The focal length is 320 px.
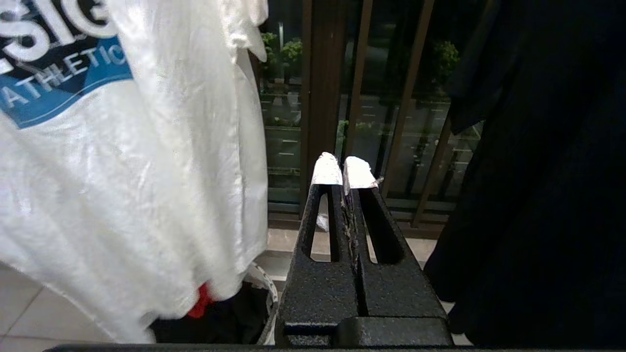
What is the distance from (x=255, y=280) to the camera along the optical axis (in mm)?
814

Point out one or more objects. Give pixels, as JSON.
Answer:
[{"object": "basket", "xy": [267, 284]}]

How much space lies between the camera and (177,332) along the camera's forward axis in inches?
30.45

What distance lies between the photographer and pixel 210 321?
77.8 cm

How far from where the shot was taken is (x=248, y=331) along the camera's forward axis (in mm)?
775

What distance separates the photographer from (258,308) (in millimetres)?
808

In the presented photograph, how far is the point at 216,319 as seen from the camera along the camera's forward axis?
2.560 feet

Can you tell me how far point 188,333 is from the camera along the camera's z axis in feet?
2.53

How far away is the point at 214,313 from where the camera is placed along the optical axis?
0.79 metres
